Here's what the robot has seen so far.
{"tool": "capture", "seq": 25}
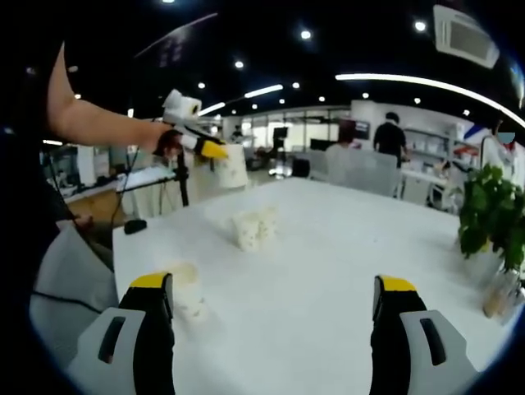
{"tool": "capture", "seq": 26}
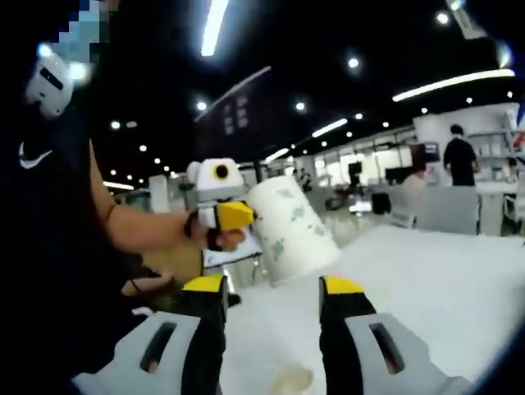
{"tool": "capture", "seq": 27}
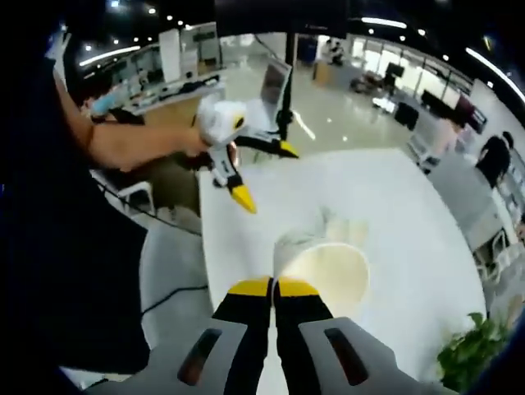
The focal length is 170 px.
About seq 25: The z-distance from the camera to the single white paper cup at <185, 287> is 0.2 m.
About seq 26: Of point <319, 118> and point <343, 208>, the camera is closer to point <319, 118>.
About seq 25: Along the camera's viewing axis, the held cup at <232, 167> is 0.3 m out.
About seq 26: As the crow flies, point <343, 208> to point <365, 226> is 1.6 m.
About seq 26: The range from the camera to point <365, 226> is 3.6 m.
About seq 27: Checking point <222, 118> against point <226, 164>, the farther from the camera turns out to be point <226, 164>.
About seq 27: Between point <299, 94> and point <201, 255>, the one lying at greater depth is point <299, 94>.
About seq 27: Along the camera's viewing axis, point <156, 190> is 0.8 m out.
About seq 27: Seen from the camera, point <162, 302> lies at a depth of 0.3 m.
